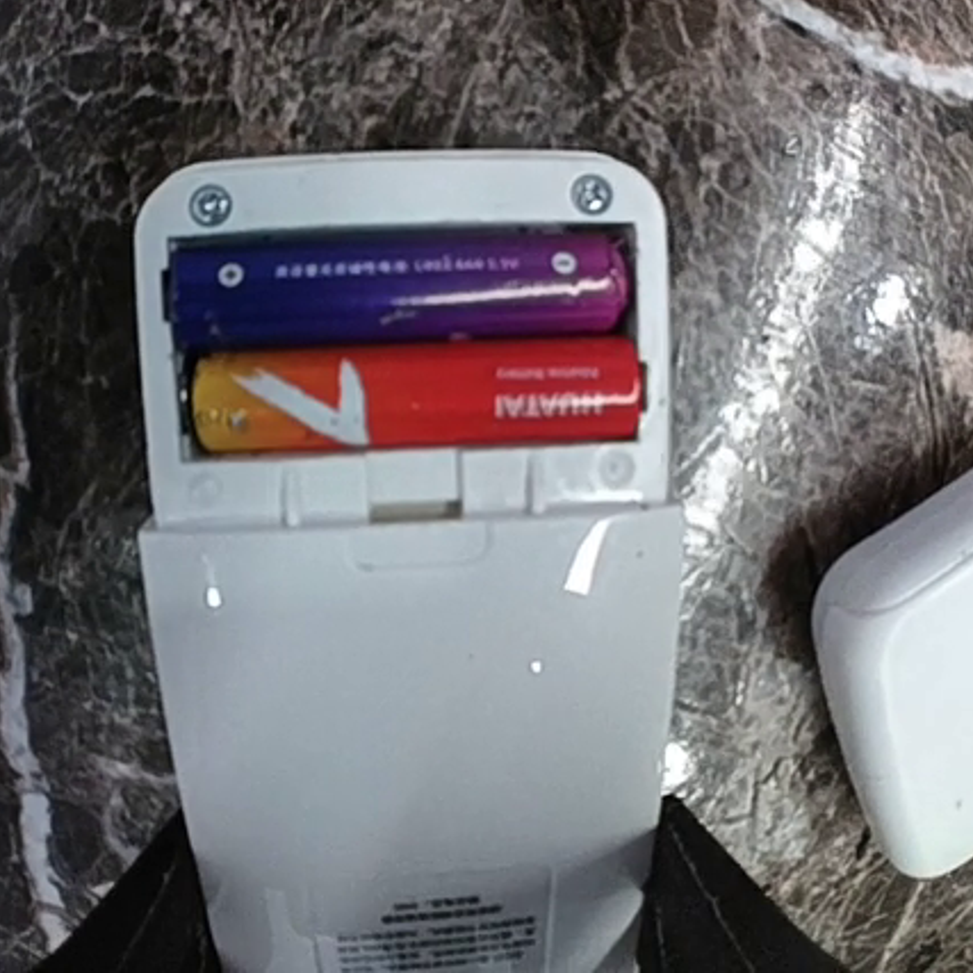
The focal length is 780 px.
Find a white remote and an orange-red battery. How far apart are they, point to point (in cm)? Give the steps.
White remote: at (422, 723), depth ≈ 7.5 cm
Orange-red battery: at (422, 397), depth ≈ 7.3 cm
Offset in the image plane ≈ 3.3 cm
Depth offset = 7.5 - 7.3 = 0.2 cm
Total distance = √(offset in the image plane² + depth offset²) = √(3.3² + 0.2²) = 3.3 cm
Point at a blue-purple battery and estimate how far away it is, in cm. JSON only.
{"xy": [399, 292], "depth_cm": 7.2}
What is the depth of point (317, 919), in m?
0.079
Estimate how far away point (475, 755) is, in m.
0.076
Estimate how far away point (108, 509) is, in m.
0.091
